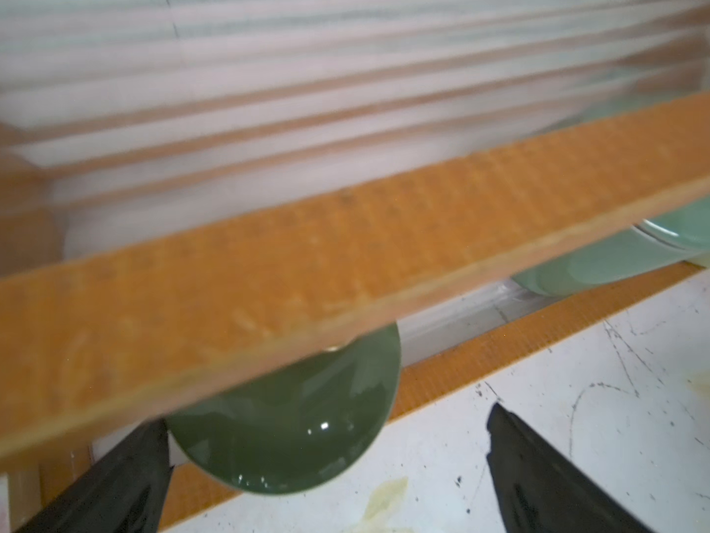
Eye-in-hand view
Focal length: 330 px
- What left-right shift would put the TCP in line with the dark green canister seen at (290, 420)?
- 11 mm to the left
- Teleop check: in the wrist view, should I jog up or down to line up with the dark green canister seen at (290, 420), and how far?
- 10 mm up
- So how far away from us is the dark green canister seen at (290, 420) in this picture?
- 88 mm
